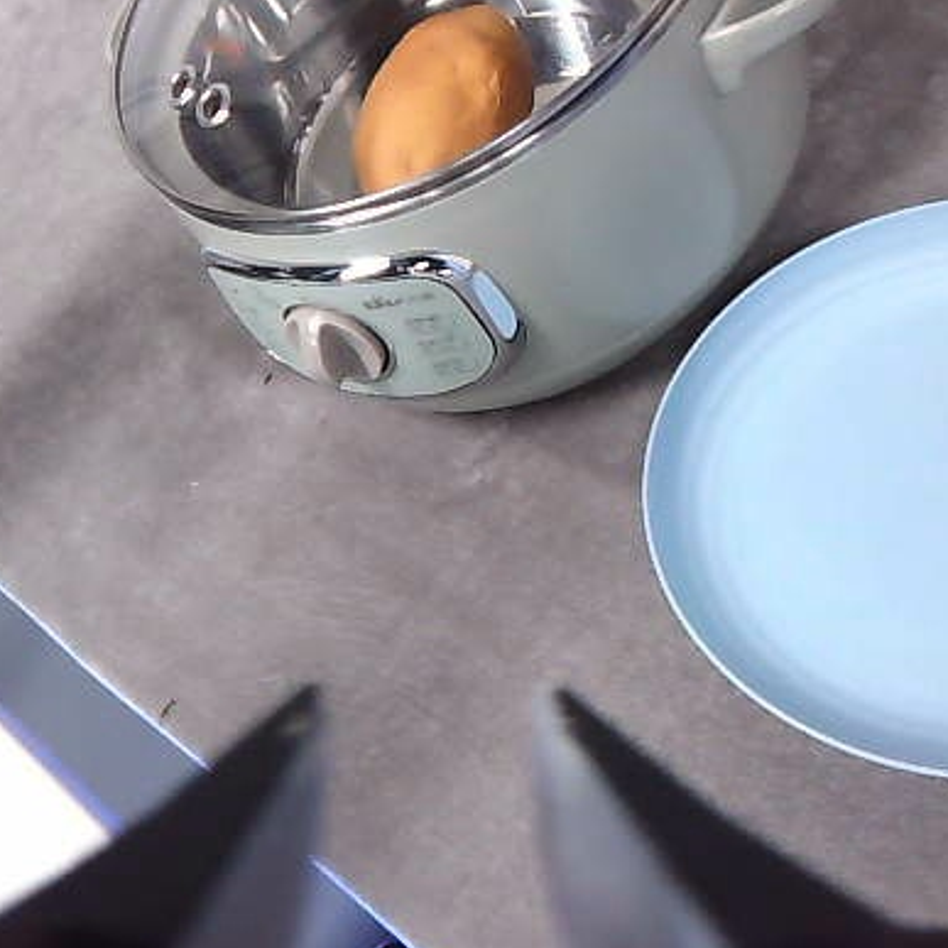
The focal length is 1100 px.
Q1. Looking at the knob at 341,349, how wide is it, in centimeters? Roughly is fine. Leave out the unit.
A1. 4

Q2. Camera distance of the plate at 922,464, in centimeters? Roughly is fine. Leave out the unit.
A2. 37

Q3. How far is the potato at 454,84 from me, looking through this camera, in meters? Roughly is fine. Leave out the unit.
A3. 0.39

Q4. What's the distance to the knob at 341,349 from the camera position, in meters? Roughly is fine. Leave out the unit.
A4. 0.38

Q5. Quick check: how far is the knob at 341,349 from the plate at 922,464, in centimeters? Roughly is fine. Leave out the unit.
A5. 20

